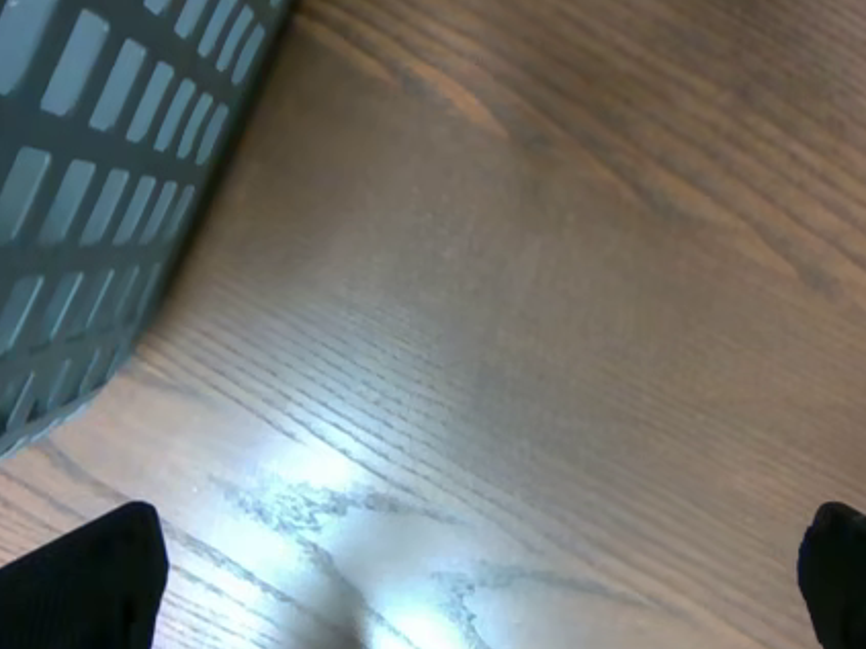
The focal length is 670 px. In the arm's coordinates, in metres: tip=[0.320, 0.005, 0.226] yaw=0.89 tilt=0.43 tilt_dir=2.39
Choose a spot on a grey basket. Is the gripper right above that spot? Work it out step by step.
Grey basket: at (39, 64)
Going straight down, the gripper lands at: (460, 358)
Gap right in the picture ≈ -0.098 m
Gap up in the picture ≈ 0.086 m
Picture right, in the arm's axes = (cos(yaw), sin(yaw)) = (cos(0.89), sin(0.89)) = (0.629, 0.777)
Picture up, in the arm's axes = (-sin(yaw), cos(yaw)) = (-0.777, 0.629)
Move = gap right · picture right + gap up · picture up = -0.098 · (0.629, 0.777) + 0.086 · (-0.777, 0.629) = (-0.128, -0.022) m
New position = tip + move = (0.320, 0.005) + (-0.128, -0.022) = (0.192, -0.017) m
Length of the move = √((-0.128)² + (-0.022)²) = 0.130 m
Lined up (within 0.02 m)? 0.130 ≥ 0.02, so no
